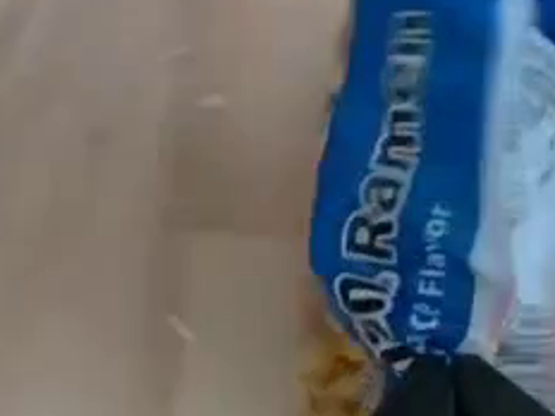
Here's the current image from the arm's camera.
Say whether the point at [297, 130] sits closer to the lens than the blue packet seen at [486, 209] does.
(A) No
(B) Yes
(A) No

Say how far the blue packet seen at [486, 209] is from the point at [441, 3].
3.1 centimetres

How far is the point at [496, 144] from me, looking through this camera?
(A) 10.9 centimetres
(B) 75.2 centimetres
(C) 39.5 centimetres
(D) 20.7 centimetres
(A) 10.9 centimetres

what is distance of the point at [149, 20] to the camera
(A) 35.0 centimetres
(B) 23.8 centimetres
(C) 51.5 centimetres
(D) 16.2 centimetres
(D) 16.2 centimetres

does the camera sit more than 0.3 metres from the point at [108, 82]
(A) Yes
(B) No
(B) No

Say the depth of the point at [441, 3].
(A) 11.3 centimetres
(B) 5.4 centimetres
(A) 11.3 centimetres

